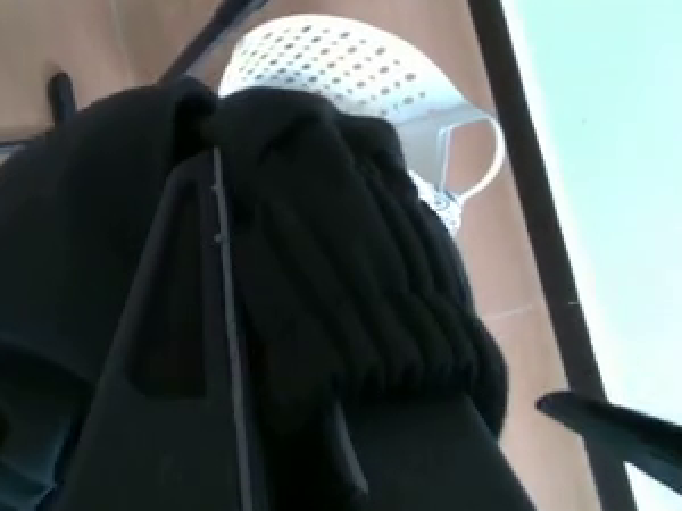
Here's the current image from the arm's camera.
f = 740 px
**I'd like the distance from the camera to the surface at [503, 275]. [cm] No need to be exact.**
About 170 cm

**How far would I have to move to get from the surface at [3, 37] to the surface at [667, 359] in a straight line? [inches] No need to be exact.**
About 54 in

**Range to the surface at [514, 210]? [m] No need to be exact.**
About 1.75 m

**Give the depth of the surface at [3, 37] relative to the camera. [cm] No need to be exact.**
About 121 cm

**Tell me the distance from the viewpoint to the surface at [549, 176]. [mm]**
About 1696 mm

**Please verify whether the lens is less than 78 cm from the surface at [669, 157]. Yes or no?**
No

